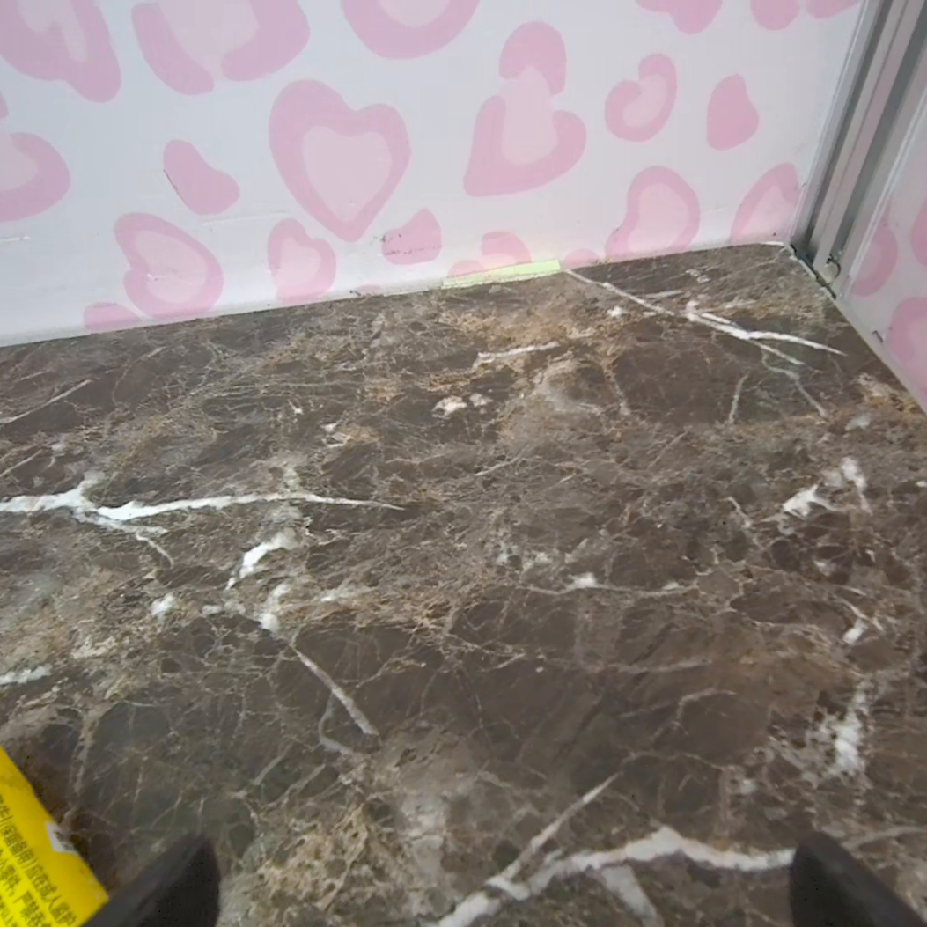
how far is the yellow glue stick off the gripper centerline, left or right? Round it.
left: 12cm
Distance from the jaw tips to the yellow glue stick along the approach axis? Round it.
3cm
